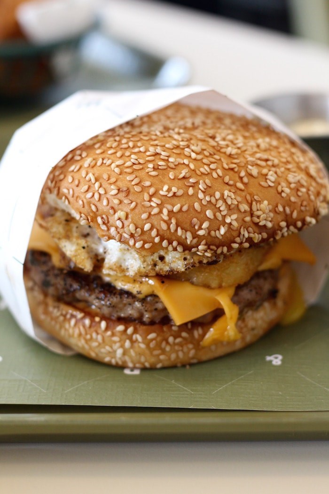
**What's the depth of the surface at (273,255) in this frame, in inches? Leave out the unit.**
13.7

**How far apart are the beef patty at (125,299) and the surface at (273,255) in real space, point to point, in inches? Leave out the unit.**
2.5

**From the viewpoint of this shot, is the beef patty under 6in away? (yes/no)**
No

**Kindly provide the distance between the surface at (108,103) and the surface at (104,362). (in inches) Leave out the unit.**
4.1

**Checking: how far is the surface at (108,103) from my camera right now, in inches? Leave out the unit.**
13.7

